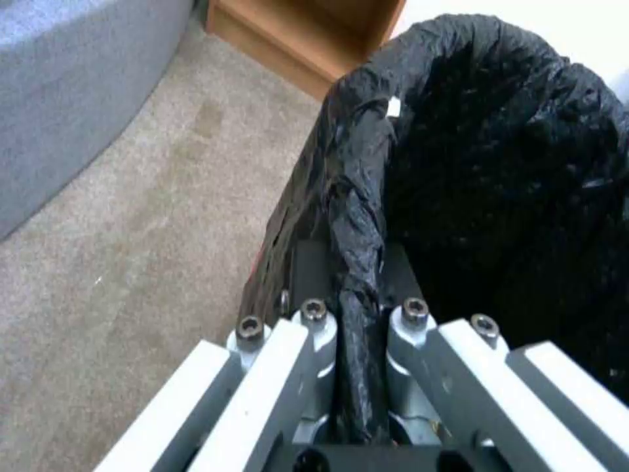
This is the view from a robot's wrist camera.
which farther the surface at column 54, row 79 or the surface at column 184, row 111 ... The surface at column 184, row 111
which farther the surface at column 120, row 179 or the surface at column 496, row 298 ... The surface at column 120, row 179
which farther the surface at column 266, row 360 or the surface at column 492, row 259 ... The surface at column 492, row 259
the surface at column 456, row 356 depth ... 6.3 centimeters
